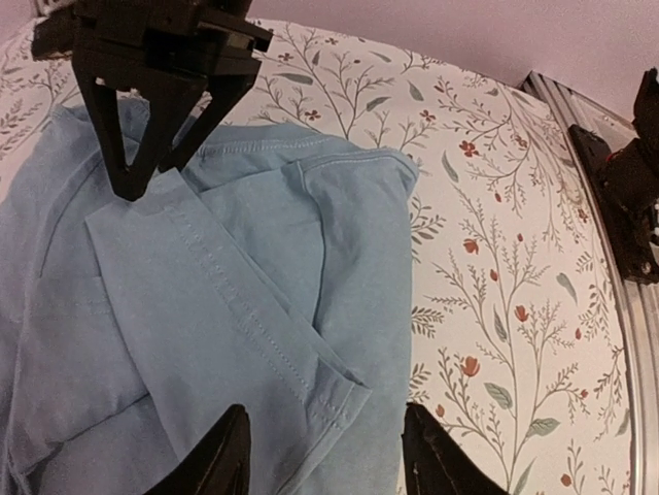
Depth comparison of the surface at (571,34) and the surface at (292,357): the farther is the surface at (571,34).
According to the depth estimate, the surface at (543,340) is 19.6 centimeters from the camera.
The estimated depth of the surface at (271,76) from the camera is 27.5 centimeters.
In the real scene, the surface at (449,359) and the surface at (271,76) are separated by 25.4 centimeters, point to point.
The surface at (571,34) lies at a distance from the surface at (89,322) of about 58.6 centimeters.
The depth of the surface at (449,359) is 18.1 centimeters.
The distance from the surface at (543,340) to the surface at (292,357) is 16.5 centimeters.
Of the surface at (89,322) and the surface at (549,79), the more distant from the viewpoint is the surface at (549,79).
